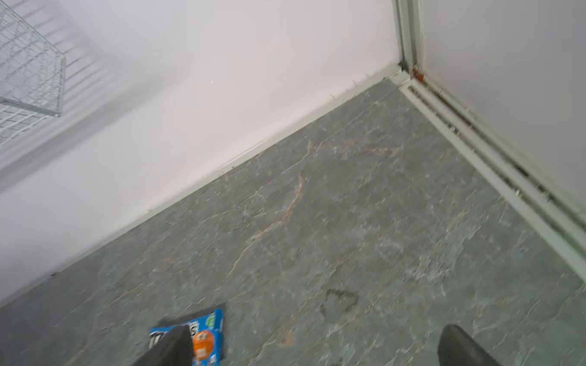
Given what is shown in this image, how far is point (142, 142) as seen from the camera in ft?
1.645

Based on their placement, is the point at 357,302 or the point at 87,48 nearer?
the point at 357,302

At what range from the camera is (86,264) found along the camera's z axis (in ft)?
1.917

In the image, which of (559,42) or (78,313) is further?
(78,313)

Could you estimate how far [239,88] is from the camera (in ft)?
1.588

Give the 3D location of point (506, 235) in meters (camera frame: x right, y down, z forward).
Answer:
(0.243, 0.056, 0.311)

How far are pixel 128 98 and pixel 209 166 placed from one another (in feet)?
0.559

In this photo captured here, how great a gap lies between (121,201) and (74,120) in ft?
0.536

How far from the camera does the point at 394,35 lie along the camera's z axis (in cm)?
50.5

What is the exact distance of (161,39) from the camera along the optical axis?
40.9cm

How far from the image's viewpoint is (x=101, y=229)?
0.597 m

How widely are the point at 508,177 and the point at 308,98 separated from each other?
1.113ft

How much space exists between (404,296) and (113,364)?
0.420 meters

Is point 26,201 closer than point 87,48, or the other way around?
point 87,48

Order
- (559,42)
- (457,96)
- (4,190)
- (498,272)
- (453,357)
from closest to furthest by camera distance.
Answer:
1. (453,357)
2. (559,42)
3. (498,272)
4. (457,96)
5. (4,190)

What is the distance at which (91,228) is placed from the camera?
0.590 m

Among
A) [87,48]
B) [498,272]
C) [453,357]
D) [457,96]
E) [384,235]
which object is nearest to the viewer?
[453,357]

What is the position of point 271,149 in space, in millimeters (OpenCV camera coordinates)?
(-36, -59, 537)

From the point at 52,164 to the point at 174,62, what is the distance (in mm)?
257

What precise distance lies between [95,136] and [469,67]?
57.2cm

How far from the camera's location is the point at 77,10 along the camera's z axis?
36.8 cm

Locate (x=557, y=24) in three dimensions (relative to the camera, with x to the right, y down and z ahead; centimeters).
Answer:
(24.4, -13.7, 24.4)

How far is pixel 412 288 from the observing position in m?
0.326
